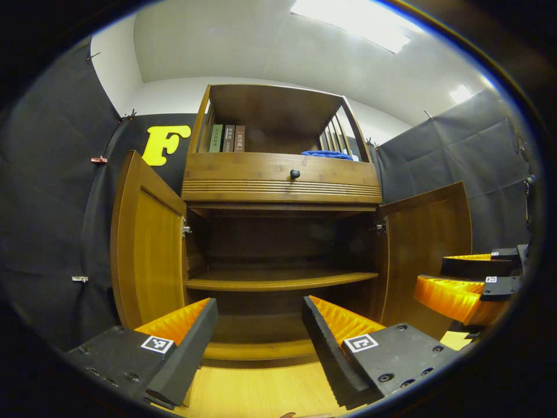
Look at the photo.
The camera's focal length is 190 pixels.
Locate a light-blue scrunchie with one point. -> This photo doesn't show any light-blue scrunchie.
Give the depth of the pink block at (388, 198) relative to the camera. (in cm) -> I can't see the pink block here.
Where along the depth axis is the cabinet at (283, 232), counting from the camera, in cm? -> Approximately 77.9 centimeters
